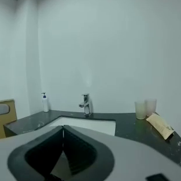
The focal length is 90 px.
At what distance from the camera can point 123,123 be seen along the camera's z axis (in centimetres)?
53.8

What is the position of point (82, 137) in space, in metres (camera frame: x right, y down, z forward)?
(-0.005, 0.046, 0.082)

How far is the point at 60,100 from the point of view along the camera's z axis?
865 millimetres

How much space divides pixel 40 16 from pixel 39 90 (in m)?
1.079

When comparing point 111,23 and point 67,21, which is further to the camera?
point 67,21

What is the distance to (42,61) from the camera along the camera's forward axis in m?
0.885

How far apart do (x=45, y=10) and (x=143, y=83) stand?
1.443 meters

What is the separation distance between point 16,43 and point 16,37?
0.104 metres

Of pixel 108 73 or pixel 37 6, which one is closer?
pixel 108 73

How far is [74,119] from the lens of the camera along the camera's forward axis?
2.251ft

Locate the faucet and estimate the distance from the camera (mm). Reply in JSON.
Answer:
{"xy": [86, 105], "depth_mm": 658}

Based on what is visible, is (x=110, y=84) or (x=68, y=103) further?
(x=68, y=103)

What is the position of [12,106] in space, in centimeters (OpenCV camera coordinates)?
(-92.5, 21.6, 77.5)

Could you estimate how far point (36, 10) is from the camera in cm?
80.9

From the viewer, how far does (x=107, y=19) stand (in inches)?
26.72

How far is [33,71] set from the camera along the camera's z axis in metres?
0.794

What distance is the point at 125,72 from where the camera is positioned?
70.0 centimetres

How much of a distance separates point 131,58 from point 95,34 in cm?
36.6
